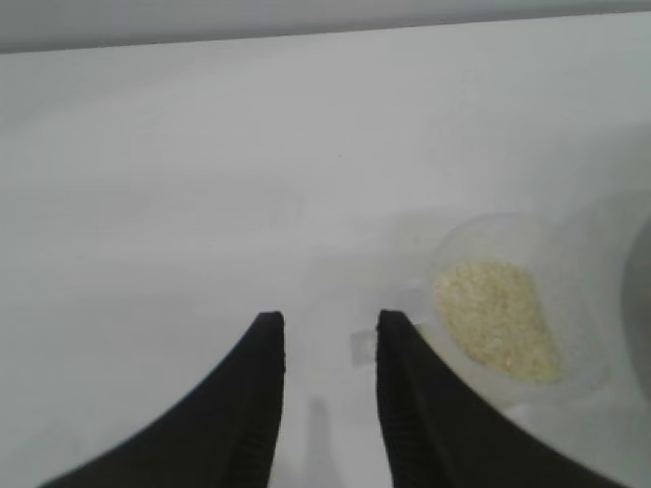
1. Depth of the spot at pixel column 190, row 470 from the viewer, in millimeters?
62 mm
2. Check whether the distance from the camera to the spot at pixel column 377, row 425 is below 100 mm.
No
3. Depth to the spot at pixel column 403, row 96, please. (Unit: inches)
13.6 in
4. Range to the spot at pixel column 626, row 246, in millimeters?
292 mm
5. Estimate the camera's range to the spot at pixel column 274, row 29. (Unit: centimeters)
37.9 cm
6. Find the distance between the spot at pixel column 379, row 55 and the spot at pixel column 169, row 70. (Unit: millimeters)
143 mm
